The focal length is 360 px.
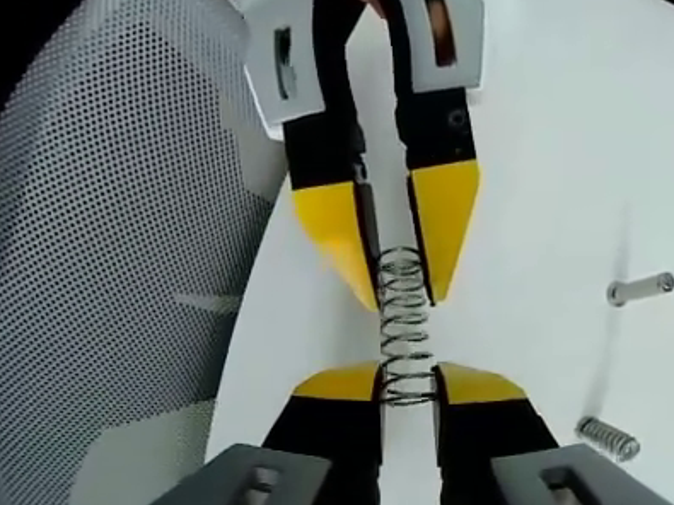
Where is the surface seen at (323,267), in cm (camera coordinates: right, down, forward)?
(-0.9, 0.9, 23.3)

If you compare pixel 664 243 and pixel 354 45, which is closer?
pixel 664 243

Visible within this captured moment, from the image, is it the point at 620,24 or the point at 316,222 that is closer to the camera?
the point at 316,222

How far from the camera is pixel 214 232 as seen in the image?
0.246m

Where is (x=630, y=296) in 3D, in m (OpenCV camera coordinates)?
(0.179, 0.032, 0.170)

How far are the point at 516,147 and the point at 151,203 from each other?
9.84 inches

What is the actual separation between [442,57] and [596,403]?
222mm

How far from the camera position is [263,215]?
27.6 cm

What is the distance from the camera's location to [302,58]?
4.07 inches

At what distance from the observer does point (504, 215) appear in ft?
0.719

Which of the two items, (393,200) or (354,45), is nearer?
(393,200)

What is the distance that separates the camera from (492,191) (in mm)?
225

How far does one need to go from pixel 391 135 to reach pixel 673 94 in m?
0.290

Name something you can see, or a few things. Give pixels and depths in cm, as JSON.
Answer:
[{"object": "thin dark rod", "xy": [364, 207], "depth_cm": 11.8}]

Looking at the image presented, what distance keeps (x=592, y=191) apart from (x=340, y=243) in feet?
0.670

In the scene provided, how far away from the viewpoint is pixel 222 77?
0.215m

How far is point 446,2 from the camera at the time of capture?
8.8 cm

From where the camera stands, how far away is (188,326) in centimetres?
24.3
